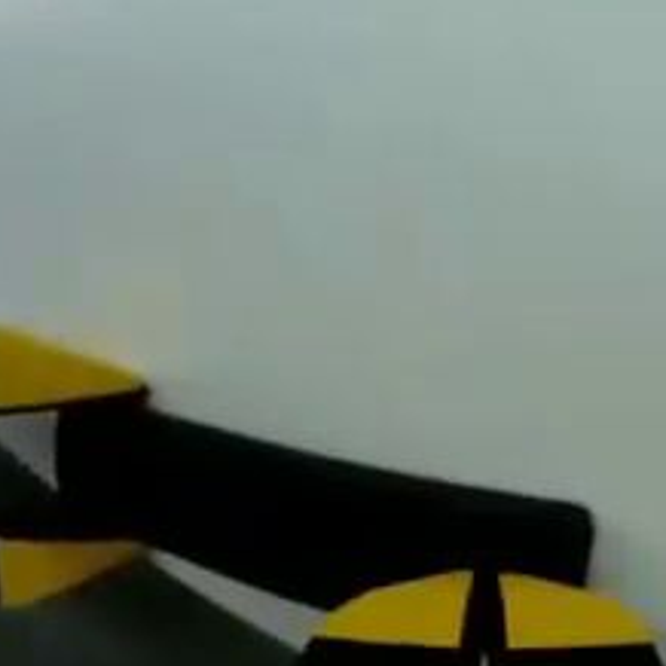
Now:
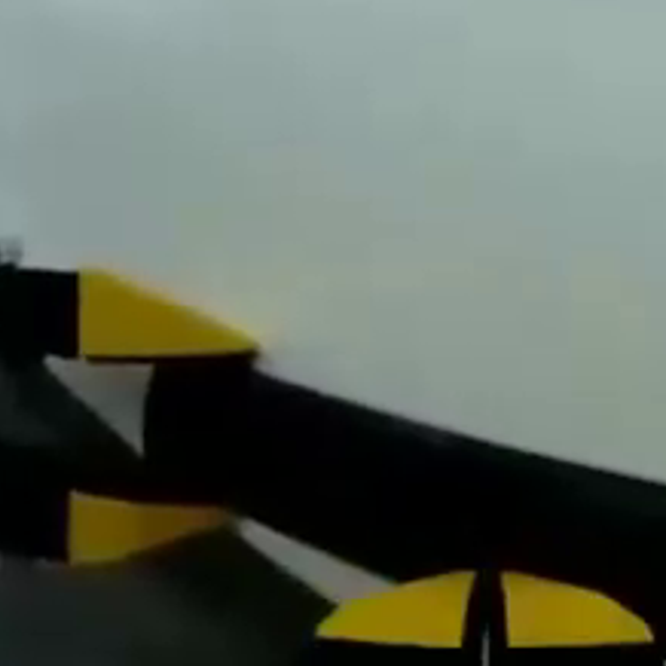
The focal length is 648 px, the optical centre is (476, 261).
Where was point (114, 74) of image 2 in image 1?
[11, 117]
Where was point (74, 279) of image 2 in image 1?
out of view
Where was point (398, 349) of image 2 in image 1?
[284, 380]
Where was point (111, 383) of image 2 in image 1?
[20, 431]
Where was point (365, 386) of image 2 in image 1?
[256, 417]
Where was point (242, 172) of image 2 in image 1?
[131, 212]
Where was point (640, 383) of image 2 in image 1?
[513, 402]
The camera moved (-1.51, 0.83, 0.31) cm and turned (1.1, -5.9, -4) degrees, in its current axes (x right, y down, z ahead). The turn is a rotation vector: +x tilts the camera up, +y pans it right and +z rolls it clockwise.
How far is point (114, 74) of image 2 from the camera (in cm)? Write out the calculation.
Same point in image 1: (11, 117)
Lens distortion: too large to triangulate
Depth by eye ≈ 21.4 cm
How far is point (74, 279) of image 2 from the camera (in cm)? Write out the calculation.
Same point in image 1: out of view, so can't triangulate
Depth by eye ≈ 13.0 cm
